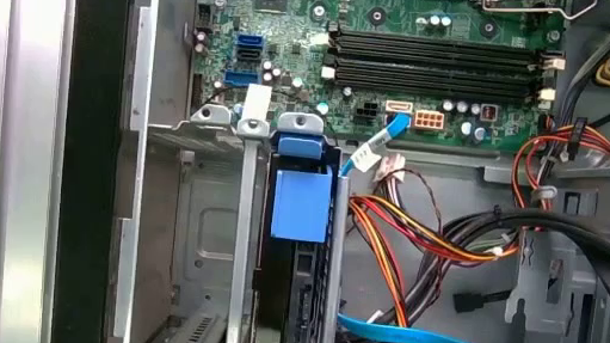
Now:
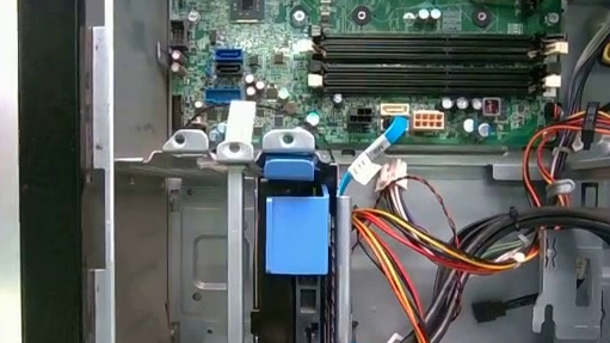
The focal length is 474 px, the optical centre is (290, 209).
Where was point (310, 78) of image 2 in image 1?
[324, 70]
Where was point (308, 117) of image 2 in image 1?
[318, 106]
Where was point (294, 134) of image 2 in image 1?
[306, 117]
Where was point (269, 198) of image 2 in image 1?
[279, 171]
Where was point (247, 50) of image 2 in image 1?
[267, 38]
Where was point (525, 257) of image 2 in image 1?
[504, 252]
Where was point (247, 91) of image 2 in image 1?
[264, 76]
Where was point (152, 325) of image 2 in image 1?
[157, 283]
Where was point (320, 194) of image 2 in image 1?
[324, 172]
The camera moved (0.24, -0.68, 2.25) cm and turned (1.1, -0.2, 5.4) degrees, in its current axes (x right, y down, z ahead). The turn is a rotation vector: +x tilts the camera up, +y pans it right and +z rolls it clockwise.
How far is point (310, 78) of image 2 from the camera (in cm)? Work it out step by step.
Same point in image 1: (324, 70)
Lens distortion: small
Corrected for the turn = (324, 70) rotated by (-1.1, 0.2, -5.4) degrees = (313, 77)
Disparity in x = 313 - 310 = 3 px, too small to triangulate
Depth by eye: about 27.6 cm
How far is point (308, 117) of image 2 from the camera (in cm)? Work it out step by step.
Same point in image 1: (318, 106)
Lens distortion: small
Corrected for the turn = (318, 106) rotated by (-1.1, 0.2, -5.4) degrees = (310, 113)
Disparity in y = 113 - 117 = -4 px, too small to triangulate
Depth by eye: about 29.1 cm
